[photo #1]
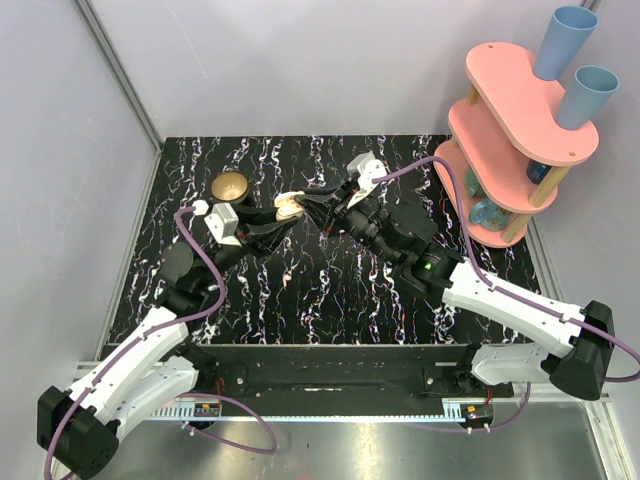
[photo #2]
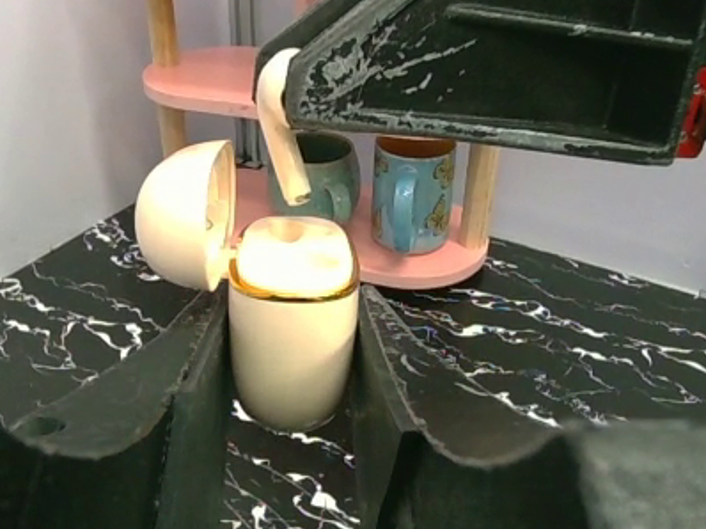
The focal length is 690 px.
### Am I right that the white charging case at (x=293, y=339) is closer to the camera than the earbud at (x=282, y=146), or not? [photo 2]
Yes

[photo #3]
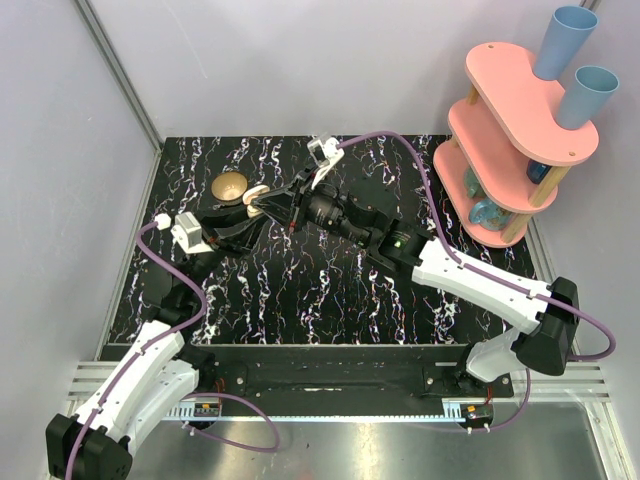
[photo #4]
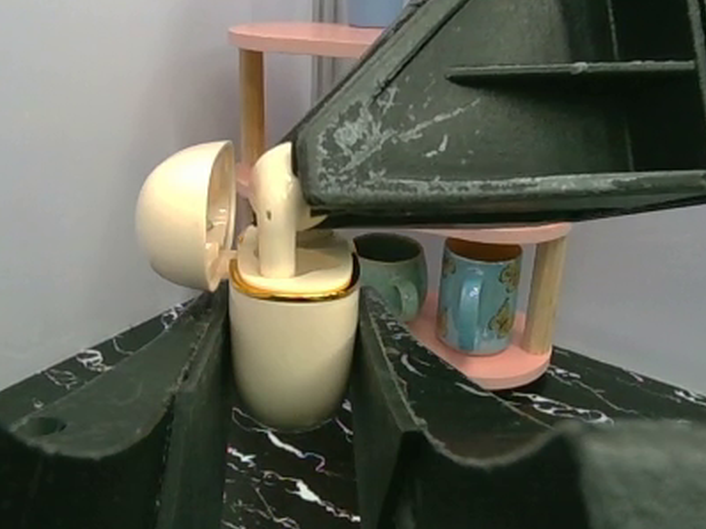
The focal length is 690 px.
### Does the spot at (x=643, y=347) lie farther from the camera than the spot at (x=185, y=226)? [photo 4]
Yes

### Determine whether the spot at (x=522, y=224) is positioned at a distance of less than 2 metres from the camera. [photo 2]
Yes

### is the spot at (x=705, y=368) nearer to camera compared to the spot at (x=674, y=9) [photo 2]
No

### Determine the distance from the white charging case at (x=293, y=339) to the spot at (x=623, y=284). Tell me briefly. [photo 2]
Approximately 0.723 metres.

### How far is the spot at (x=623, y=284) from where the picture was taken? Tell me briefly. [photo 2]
0.769 metres or so.

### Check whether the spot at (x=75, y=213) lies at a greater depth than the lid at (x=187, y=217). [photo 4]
Yes

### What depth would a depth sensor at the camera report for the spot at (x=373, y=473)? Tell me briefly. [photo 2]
I'd say 0.092 metres.

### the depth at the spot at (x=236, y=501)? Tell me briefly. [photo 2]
About 0.519 metres.

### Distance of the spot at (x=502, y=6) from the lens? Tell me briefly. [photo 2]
Around 0.134 metres.

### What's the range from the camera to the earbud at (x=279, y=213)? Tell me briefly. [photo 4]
Maybe 0.114 metres.

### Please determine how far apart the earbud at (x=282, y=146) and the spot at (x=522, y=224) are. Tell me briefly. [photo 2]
Around 0.746 metres, point to point.

